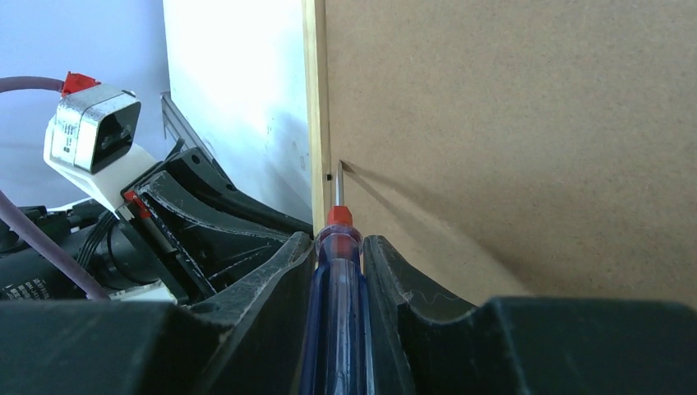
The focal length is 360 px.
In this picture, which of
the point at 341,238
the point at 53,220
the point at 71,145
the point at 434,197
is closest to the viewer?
the point at 341,238

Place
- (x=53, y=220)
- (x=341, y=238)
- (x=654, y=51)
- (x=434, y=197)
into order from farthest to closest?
1. (x=53, y=220)
2. (x=434, y=197)
3. (x=341, y=238)
4. (x=654, y=51)

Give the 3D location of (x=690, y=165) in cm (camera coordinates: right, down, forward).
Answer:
(9.5, -0.9, 9.7)

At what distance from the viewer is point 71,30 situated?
1.700 ft

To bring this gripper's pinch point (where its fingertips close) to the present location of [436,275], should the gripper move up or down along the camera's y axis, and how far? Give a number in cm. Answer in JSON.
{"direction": "down", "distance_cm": 2.2}

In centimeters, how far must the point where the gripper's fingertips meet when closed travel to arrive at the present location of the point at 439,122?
7.1

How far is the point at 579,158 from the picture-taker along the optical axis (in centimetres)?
11.9

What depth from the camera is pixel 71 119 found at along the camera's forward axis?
0.195 m

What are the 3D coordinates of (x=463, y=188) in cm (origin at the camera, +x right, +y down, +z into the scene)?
(5.3, -0.4, 16.0)

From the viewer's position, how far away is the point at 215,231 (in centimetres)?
23.6

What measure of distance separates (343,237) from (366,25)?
0.118m

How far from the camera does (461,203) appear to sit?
6.42 inches

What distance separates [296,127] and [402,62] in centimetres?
12.7

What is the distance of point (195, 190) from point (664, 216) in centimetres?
24.9

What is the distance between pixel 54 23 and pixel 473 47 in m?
0.619

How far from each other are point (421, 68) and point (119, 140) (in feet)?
0.622

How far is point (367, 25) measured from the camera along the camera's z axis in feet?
0.620

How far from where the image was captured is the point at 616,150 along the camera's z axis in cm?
11.1

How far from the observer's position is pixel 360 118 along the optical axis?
0.211m

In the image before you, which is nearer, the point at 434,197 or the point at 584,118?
the point at 584,118

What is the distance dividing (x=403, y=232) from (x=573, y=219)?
0.090 meters

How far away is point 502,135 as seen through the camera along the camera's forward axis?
0.140 meters

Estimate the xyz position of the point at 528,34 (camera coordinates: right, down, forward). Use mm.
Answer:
(64, -57, 124)

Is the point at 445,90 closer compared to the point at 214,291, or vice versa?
the point at 445,90

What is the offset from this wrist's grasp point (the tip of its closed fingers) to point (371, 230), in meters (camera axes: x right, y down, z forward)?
(0.019, 0.003, 0.076)

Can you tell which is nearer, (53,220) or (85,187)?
(85,187)

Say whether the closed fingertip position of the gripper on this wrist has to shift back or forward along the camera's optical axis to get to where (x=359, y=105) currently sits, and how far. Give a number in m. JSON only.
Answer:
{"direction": "forward", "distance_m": 0.060}
